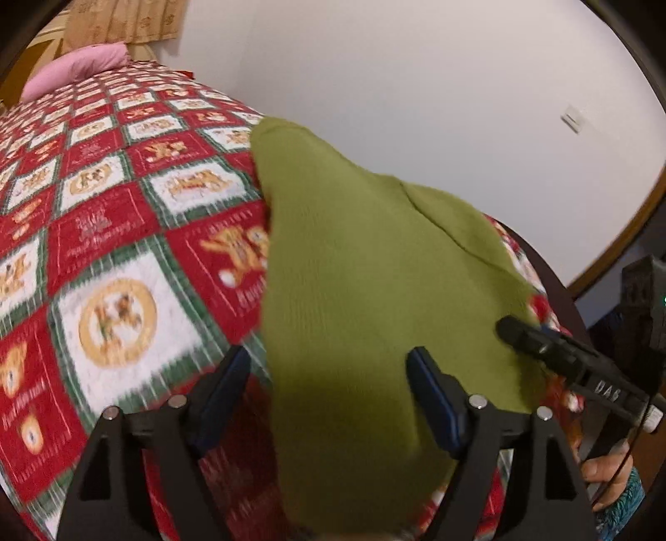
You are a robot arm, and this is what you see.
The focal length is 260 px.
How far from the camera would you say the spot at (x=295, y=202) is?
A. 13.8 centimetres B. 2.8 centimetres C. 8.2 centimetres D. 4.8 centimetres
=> A. 13.8 centimetres
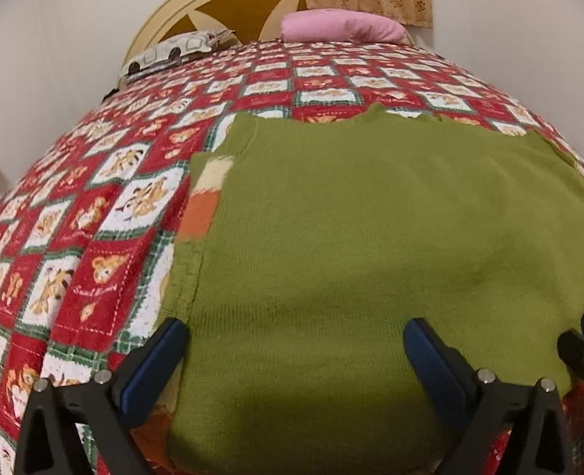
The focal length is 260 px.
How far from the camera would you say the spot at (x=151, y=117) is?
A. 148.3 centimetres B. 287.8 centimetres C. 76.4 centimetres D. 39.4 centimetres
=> D. 39.4 centimetres
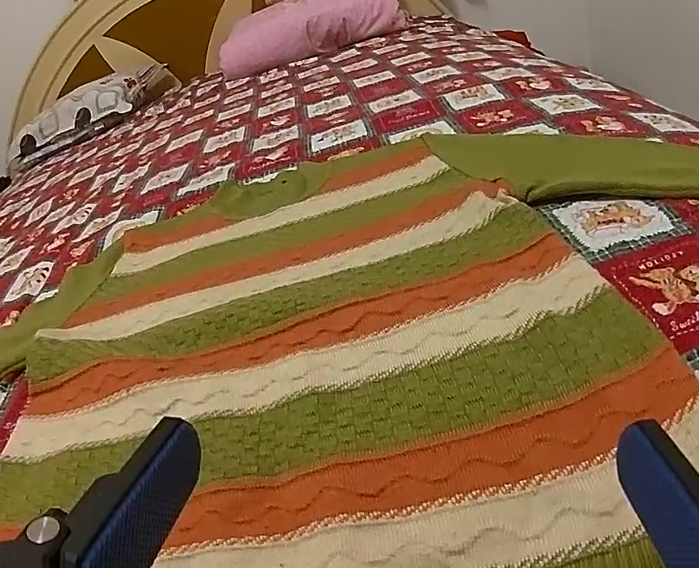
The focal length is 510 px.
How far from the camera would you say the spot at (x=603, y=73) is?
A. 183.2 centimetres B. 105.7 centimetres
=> A. 183.2 centimetres
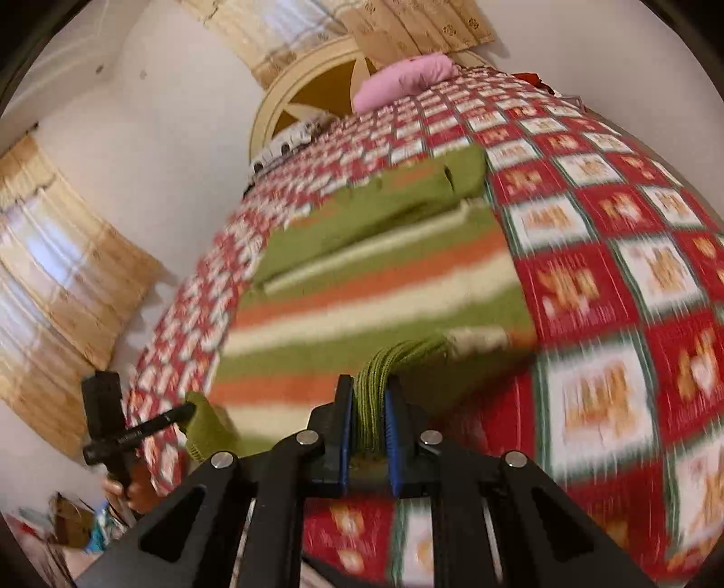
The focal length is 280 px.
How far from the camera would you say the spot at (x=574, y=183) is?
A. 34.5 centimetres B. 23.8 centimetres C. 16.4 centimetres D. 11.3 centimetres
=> B. 23.8 centimetres
